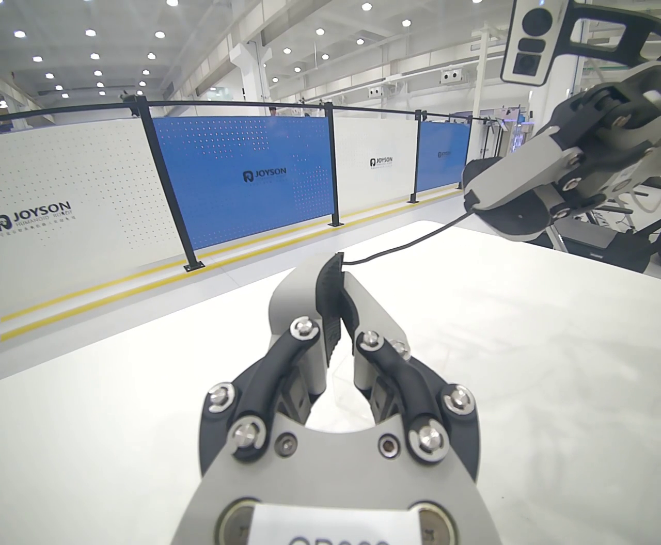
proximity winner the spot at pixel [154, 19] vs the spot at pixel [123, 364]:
the spot at pixel [123, 364]
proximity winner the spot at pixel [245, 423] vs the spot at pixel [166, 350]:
the spot at pixel [245, 423]
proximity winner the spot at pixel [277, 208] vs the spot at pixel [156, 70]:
the spot at pixel [277, 208]
